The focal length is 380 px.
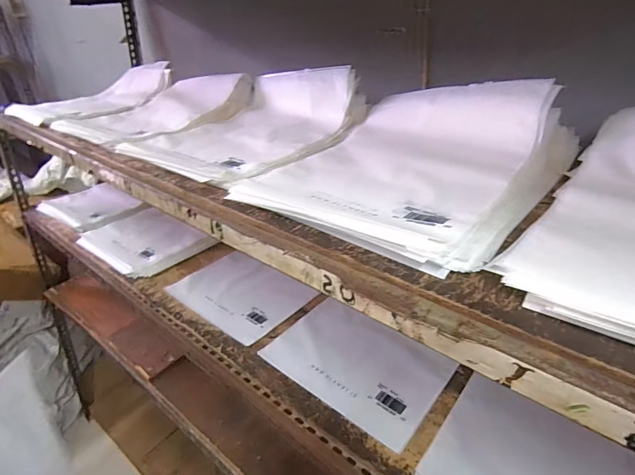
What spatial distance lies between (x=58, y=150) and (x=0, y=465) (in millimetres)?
661

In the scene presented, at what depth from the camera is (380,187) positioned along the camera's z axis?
20.07 inches

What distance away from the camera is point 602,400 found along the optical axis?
9.77 inches

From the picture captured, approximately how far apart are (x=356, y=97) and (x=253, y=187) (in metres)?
0.34

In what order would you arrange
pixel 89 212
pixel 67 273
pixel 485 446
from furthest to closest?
pixel 67 273, pixel 89 212, pixel 485 446

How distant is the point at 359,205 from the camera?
18.34 inches

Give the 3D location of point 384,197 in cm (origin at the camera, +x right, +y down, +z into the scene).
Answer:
(8.5, -5.0, 48.3)

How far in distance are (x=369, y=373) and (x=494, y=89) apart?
0.49 metres

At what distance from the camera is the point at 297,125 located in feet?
2.50

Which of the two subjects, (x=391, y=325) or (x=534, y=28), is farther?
(x=534, y=28)

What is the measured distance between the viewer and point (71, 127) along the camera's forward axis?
2.806 ft

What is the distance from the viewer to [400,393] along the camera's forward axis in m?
0.62

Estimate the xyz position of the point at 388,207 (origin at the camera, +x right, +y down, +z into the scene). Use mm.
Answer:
(85, -36, 459)

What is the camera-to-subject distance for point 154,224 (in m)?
1.13

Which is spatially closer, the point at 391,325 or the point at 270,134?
the point at 391,325

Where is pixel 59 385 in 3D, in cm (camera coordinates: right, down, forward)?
(-102.8, 59.0, 152.5)

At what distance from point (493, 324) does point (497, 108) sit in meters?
0.38

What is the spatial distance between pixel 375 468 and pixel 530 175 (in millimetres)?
444

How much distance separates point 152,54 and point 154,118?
0.65 metres

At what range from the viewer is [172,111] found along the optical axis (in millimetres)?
921

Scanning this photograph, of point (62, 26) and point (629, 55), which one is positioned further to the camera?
point (62, 26)

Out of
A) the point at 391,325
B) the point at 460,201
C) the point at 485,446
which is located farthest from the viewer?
the point at 485,446

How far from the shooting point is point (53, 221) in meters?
1.17
